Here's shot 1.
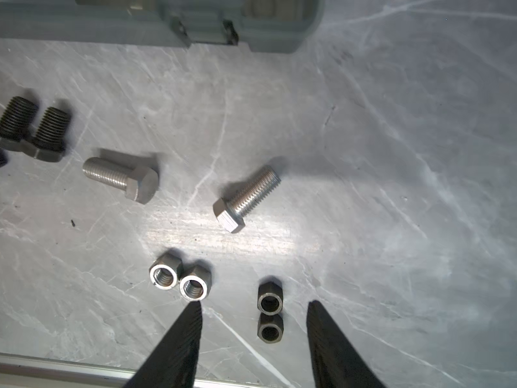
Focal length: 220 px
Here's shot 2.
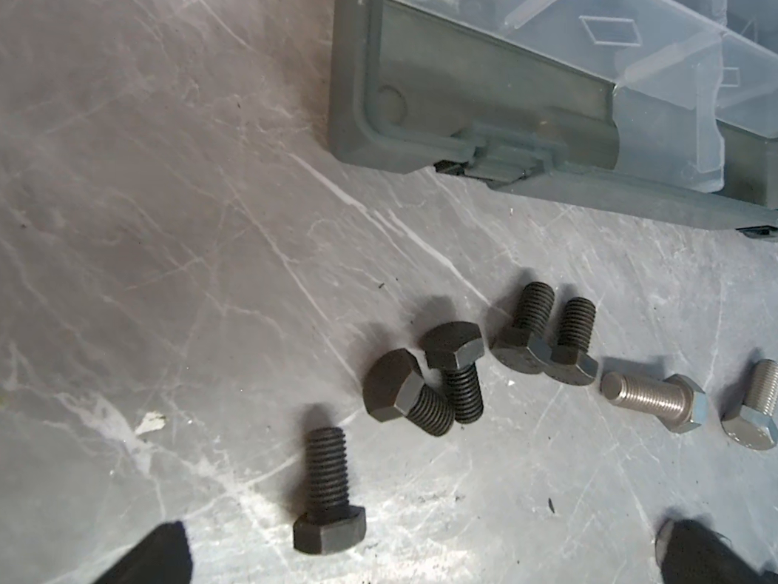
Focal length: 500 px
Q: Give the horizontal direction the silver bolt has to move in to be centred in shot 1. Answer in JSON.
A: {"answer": "right"}
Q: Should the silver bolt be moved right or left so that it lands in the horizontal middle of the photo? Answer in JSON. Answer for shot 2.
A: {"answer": "left"}
